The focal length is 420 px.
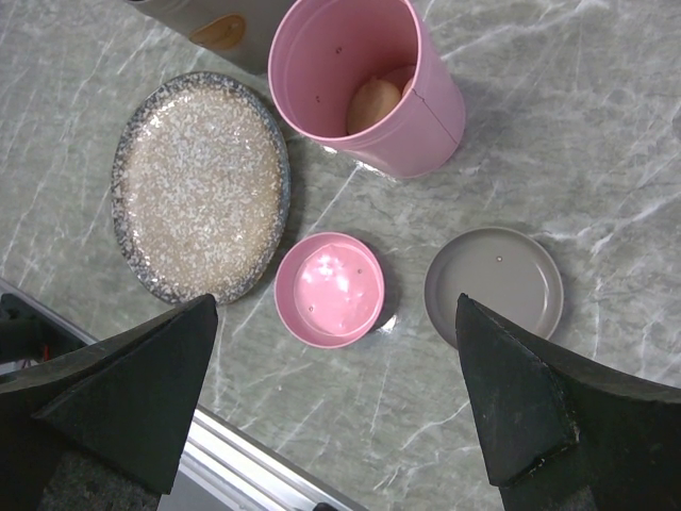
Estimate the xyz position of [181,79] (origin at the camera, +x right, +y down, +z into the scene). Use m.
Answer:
(-0.196, -0.204, 0.489)

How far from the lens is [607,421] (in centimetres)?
6.1

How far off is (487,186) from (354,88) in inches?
5.91

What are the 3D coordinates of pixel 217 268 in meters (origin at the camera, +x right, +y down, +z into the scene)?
(-0.152, 0.018, 0.487)

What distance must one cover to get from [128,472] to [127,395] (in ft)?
0.056

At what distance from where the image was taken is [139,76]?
0.546 metres

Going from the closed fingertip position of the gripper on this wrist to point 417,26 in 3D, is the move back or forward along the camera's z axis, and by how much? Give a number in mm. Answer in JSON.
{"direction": "forward", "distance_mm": 85}

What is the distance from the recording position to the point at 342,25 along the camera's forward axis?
0.305 meters

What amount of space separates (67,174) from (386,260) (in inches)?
20.04

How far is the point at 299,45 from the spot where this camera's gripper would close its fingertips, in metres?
0.224

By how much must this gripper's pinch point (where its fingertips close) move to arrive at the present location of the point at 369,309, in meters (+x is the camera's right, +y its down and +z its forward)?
(0.026, 0.036, 0.262)

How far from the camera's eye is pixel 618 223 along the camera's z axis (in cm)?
33.2

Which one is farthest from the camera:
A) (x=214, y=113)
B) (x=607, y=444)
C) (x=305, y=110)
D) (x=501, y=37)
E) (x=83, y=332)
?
(x=83, y=332)

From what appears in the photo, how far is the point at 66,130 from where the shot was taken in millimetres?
610

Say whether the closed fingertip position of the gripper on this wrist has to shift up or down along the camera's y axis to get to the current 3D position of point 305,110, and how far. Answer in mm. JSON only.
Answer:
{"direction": "up", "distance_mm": 128}

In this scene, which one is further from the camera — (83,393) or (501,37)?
(501,37)

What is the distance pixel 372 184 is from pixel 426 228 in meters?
0.069

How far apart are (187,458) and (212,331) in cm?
47.2

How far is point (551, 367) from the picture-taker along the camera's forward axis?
8.3 cm

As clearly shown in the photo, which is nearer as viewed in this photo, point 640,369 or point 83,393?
point 83,393

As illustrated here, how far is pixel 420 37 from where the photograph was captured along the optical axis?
23.4 centimetres

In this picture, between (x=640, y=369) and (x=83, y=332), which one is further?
(x=83, y=332)

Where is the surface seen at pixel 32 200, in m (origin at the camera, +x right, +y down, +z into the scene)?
(-0.496, -0.082, 0.650)

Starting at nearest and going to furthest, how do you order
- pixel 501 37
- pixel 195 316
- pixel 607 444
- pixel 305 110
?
pixel 607 444, pixel 195 316, pixel 305 110, pixel 501 37

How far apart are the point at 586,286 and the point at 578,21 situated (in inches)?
8.58

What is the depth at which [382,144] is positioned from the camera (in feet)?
0.904

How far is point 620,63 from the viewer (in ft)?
1.079
